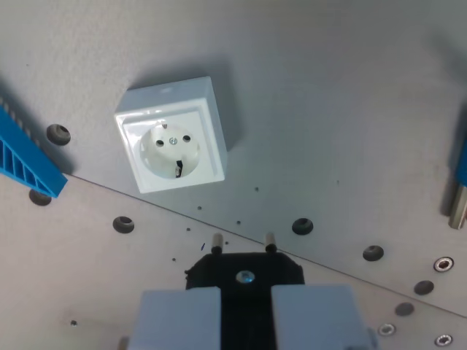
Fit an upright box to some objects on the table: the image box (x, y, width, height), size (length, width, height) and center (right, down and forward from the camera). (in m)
- white power socket: [115, 77, 112, 116]; [0.062, 0.061, 0.051]; [-0.039, -0.030, 0.311] m

